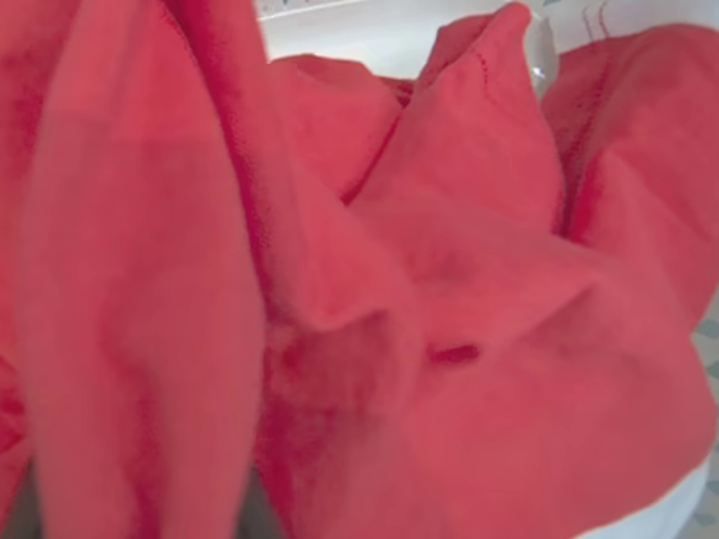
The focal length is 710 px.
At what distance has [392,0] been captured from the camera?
0.681 ft

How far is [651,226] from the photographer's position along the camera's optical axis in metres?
0.164

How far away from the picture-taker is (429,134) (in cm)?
15.4

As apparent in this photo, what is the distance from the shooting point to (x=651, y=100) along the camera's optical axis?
17.5cm

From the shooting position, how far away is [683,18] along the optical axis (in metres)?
0.191

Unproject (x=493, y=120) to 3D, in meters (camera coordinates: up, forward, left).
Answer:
(0.031, 0.162, -0.027)

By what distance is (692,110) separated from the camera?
0.174 metres

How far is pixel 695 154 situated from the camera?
0.562 ft

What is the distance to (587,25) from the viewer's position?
8.28 inches

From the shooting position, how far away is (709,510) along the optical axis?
218 mm
